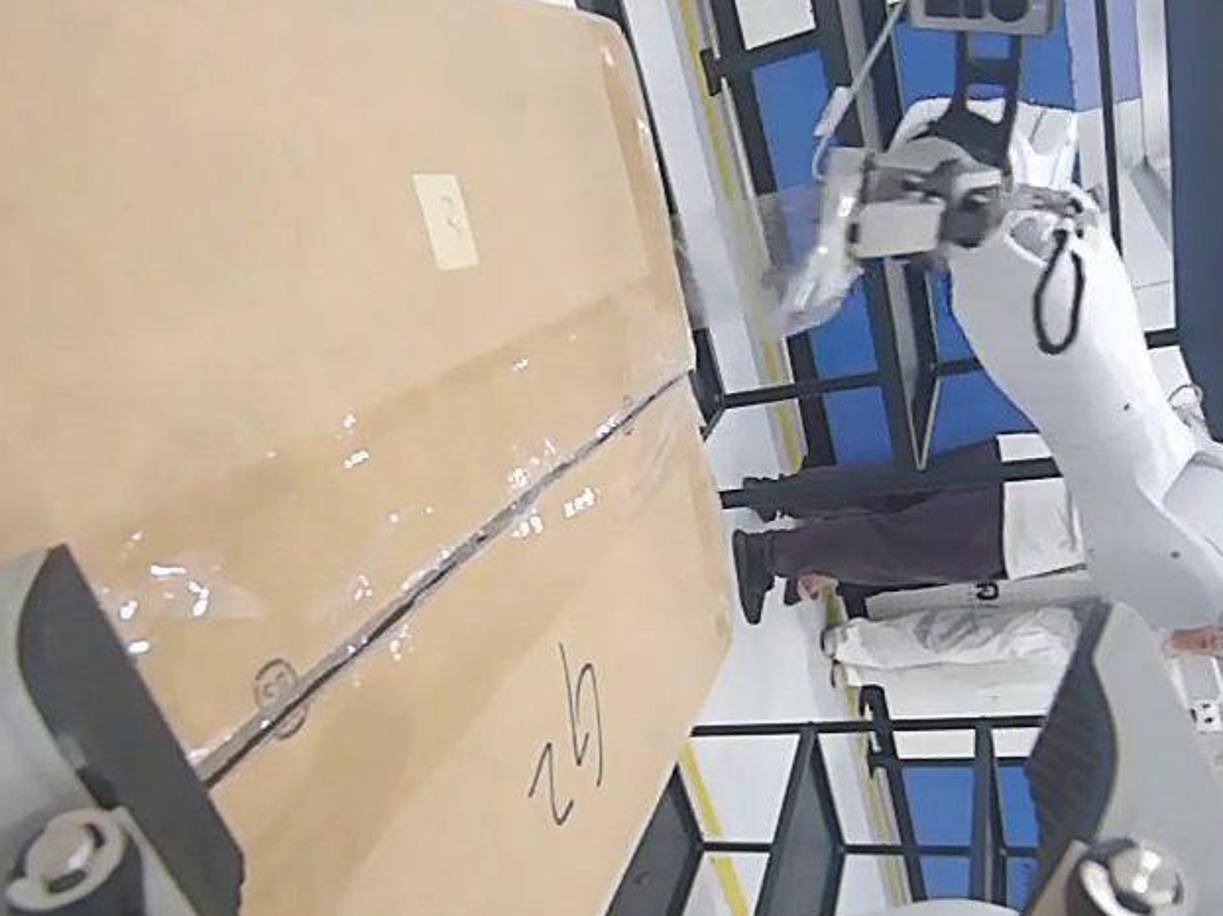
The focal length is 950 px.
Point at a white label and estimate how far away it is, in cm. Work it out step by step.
Pixel: (437, 191)
Endpoints: (434, 176), (460, 268)
Apparent span = sqrt((460 - 434)^2 + (268 - 176)^2) = 96 px
True span ≈ 2.0 cm
Depth = focal length * true span / apparent span = 950 * 2.0 / 96 = 19.8 cm
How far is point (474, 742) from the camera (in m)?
0.202
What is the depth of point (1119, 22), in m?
2.567
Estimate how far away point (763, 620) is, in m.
3.017
